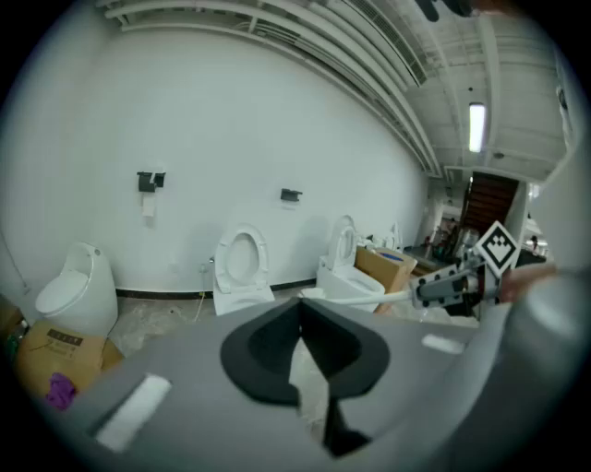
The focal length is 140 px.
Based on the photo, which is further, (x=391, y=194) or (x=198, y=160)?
(x=391, y=194)

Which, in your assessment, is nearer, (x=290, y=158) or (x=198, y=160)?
(x=198, y=160)

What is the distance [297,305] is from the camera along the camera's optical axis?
98 millimetres

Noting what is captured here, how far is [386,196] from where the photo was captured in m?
2.154

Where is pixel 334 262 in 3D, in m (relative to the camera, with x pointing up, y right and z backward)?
(-0.298, 0.369, -1.270)

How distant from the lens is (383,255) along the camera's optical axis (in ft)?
4.397

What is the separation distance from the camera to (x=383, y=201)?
7.013 ft

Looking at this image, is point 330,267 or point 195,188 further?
point 330,267

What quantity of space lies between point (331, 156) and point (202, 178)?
4.189 feet

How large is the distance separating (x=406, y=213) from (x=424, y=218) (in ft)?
6.947

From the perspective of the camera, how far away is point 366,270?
138.9 cm

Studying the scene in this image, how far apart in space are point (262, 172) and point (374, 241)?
1638mm

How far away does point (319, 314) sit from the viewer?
0.081m

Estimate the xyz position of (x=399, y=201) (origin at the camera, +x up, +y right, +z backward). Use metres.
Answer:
(0.619, 2.162, -2.476)

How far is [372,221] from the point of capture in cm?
210.2

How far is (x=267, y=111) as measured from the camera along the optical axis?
96.8cm

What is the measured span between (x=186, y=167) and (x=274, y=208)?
800mm

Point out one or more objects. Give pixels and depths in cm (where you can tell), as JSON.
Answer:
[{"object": "brush handle", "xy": [374, 299]}, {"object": "toilet", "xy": [240, 271], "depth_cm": 90.1}]
